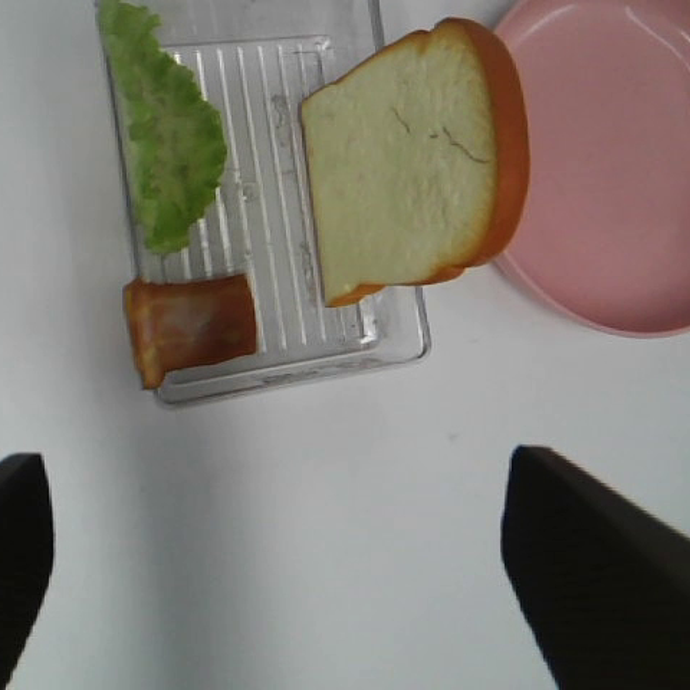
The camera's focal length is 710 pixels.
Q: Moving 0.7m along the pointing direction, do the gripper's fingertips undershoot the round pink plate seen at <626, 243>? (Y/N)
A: N
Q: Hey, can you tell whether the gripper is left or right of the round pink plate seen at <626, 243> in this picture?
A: Left
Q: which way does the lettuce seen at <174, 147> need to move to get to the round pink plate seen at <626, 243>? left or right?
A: Right
